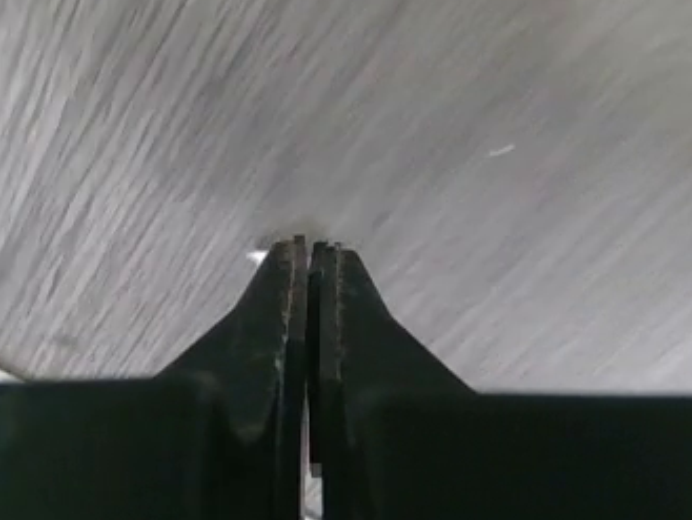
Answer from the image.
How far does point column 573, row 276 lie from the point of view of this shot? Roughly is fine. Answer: around 19 cm
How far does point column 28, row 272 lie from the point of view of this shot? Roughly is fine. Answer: around 16 cm
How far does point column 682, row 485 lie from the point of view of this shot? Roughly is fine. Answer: around 3 cm
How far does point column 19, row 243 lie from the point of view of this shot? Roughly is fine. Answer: around 16 cm
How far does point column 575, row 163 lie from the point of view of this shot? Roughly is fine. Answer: around 17 cm
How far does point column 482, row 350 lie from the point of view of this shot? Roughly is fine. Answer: around 21 cm
